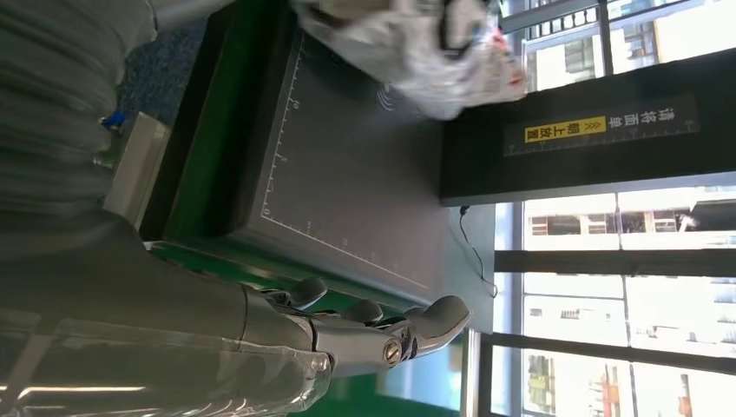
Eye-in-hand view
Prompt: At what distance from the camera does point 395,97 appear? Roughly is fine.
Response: Depth: 24 cm.

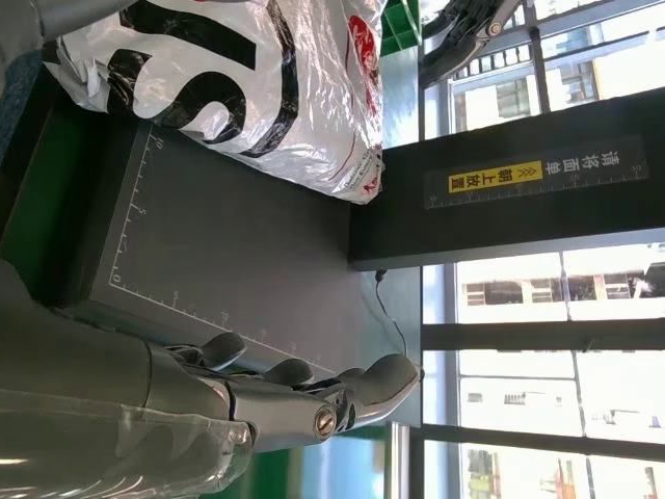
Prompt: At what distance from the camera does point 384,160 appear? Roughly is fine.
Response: Depth: 29 cm.

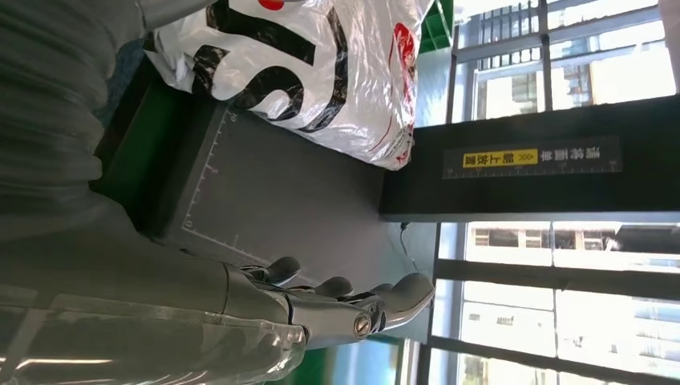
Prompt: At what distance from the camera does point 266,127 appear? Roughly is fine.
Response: Depth: 17 cm.

